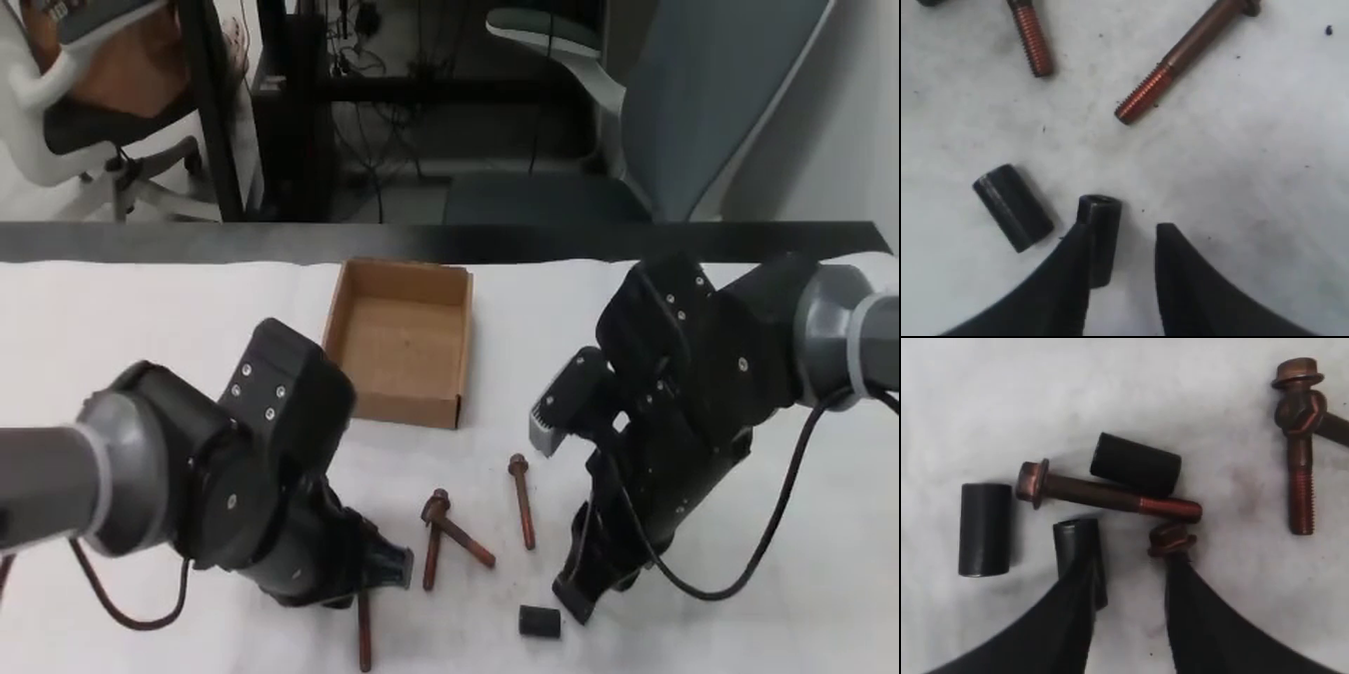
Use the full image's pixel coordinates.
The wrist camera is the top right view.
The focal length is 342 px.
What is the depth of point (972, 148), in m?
0.15
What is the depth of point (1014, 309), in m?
0.07
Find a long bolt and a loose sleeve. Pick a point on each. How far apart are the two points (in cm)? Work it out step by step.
Long bolt: pixel (1182, 59), depth: about 13.5 cm
Loose sleeve: pixel (1012, 206), depth: about 13.7 cm
Offset in the image plane: about 8.9 cm
Depth offset = 13.7 - 13.5 = 0.2 cm
Total distance = sqrt(offset in the image plane^2 + depth offset^2) = sqrt(8.9^2 + 0.2^2) = 8.9 cm
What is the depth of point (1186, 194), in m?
0.15
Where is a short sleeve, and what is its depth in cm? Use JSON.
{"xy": [1101, 226], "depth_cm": 13.6}
